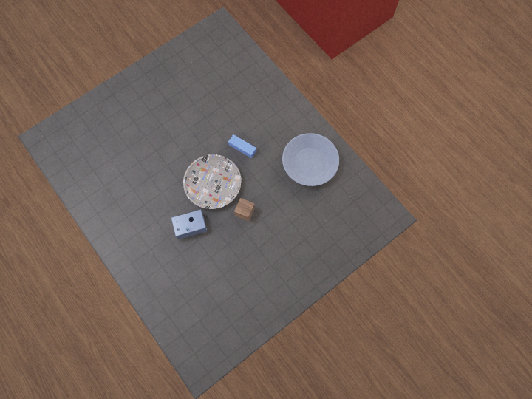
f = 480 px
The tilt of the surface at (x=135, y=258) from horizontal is 0 degrees.
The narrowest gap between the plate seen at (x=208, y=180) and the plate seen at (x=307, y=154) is 10.8 cm.
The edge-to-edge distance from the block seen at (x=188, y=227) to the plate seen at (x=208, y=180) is 0.9 cm.
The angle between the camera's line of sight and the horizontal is 72 degrees.
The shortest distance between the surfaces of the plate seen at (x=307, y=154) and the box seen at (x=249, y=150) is 6.8 cm.
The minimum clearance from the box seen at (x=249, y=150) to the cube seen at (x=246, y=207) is 12.0 cm.
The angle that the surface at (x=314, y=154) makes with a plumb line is 90 degrees.
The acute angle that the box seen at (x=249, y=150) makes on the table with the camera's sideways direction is 32 degrees.
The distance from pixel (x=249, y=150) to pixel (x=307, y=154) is 14.8 cm.
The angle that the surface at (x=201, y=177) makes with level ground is 0 degrees.
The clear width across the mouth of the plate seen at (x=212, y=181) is 13.4 cm.
